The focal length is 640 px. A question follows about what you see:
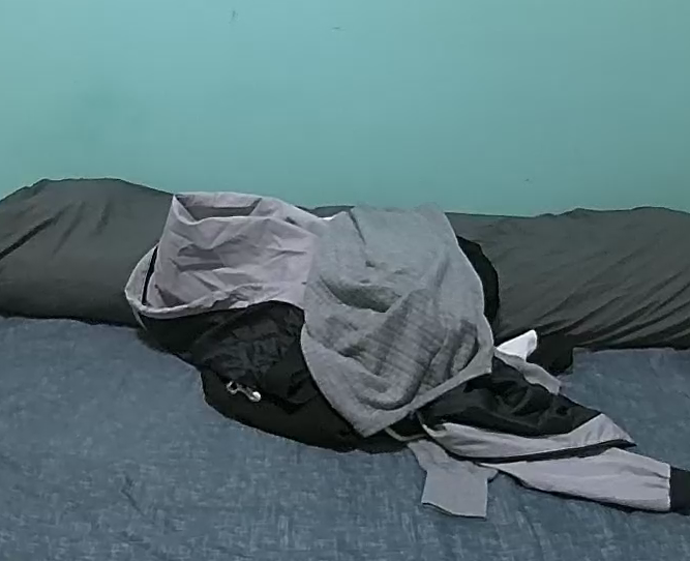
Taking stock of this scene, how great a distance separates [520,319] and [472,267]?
12.64 inches

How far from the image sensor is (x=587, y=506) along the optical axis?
0.664 meters

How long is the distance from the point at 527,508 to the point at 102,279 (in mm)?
759

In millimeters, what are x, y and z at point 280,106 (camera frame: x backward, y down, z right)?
(-1170, -334, -118)

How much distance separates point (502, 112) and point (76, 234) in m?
0.833

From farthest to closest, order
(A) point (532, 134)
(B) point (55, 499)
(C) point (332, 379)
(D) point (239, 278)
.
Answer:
1. (A) point (532, 134)
2. (D) point (239, 278)
3. (C) point (332, 379)
4. (B) point (55, 499)

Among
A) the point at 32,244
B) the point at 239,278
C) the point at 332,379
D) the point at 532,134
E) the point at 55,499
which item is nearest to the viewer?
the point at 55,499

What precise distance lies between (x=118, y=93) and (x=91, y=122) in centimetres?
7.8

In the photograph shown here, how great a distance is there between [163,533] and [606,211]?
1043 millimetres

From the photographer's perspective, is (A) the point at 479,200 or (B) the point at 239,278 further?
(A) the point at 479,200

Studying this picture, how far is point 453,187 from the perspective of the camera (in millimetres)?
1250

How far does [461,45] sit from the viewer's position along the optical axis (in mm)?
1145

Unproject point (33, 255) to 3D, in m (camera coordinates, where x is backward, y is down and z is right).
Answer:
(-1.017, -0.059, -0.543)

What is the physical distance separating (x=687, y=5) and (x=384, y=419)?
108.3 cm

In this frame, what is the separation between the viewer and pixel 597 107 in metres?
1.198

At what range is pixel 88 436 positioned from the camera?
758mm

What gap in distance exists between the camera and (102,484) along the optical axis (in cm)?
66.7

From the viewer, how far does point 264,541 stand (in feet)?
1.950

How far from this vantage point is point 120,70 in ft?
3.649

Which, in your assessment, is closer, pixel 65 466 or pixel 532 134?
pixel 65 466

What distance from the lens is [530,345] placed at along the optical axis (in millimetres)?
859

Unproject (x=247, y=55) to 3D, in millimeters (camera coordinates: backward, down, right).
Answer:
(-1130, -427, -177)
